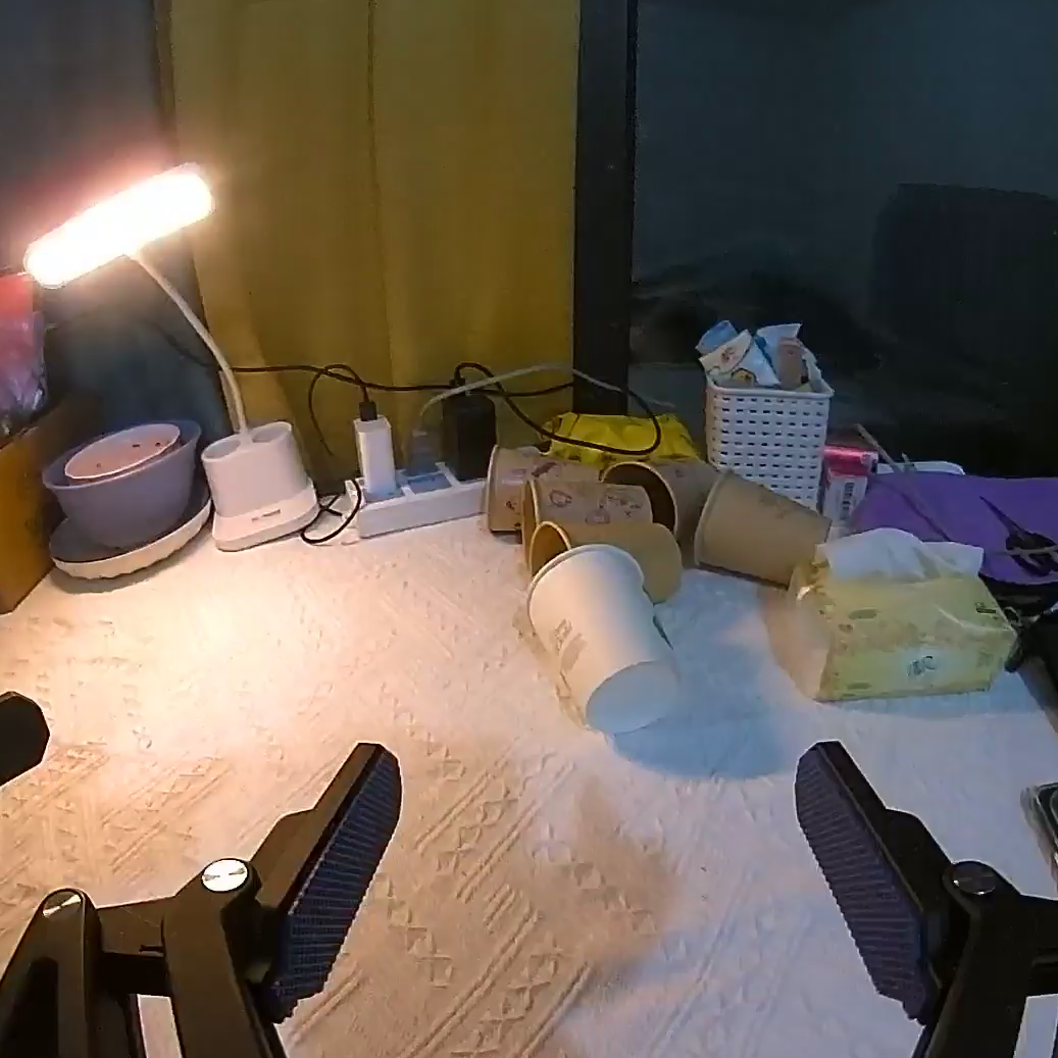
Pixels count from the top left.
Would the desk lamp at (260, 490) be right of centre in a horizontally flipped copy of this image?
Yes.

If the aim is to nudge the white paper cup at (590, 609) so it ends up further from the desk lamp at (260, 490), should the gripper contact the white paper cup at (590, 609) on its right or left side from the camera's perspective?
Left.

If the white basket at (765, 435) were knocked straight sideways toward the farther of the photo's left and right edges, which edge would it head for, left or right?
Left.

Does dragging the purple bowl at (131, 508) leftward take it away from the middle of the image?
Yes.

